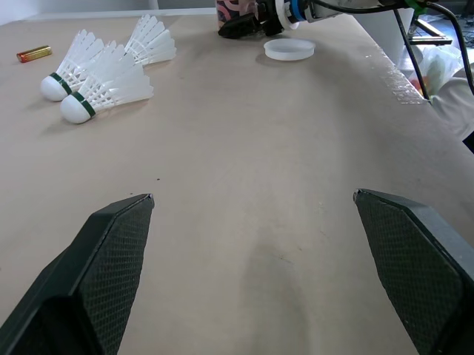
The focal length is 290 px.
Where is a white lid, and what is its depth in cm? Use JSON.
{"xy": [284, 48], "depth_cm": 39.6}
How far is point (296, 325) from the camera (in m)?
0.119
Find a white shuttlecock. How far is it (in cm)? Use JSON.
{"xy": [69, 75], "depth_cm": 29.8}
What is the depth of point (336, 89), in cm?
29.6
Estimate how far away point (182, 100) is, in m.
0.298
